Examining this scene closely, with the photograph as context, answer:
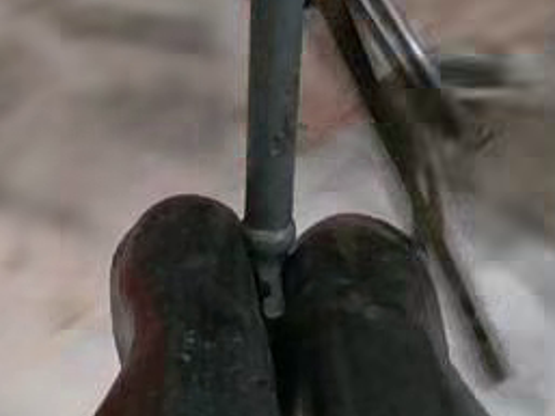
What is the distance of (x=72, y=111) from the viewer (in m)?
0.95

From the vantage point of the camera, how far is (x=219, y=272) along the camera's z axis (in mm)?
84

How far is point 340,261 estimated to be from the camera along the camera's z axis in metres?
0.09

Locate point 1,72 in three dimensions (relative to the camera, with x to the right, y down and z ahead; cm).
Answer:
(-31.3, -15.3, 96.8)

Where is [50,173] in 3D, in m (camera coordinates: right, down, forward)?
(-0.237, -0.036, 0.898)

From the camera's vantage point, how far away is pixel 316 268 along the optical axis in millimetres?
90

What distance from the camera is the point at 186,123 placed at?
3.141 ft

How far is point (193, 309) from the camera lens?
0.08 m

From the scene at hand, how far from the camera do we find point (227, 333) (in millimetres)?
74

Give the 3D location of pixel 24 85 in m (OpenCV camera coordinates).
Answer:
(-0.283, -0.138, 0.961)

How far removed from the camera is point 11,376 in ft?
2.55

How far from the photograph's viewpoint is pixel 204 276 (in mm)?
82

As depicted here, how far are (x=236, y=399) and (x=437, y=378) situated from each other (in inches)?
0.63

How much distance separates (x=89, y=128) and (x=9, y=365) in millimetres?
281
